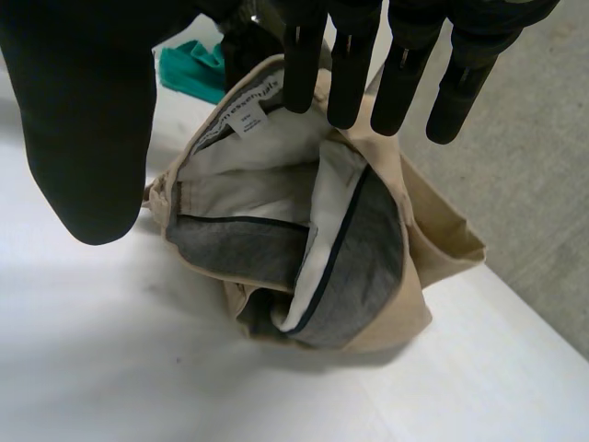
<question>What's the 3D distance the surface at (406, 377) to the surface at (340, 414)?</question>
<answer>approx. 3.7 inches</answer>
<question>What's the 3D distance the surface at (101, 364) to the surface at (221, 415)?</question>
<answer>approx. 2.8 inches</answer>
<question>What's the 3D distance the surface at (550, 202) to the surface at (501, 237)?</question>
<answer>approx. 4.1 inches</answer>
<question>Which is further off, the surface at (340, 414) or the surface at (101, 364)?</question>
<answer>the surface at (340, 414)</answer>
